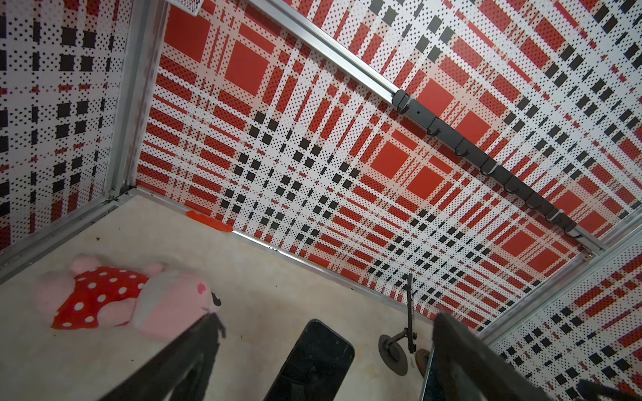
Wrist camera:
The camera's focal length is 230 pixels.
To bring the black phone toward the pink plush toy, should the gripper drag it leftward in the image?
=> yes
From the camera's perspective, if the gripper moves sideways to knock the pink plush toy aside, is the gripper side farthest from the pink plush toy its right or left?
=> right
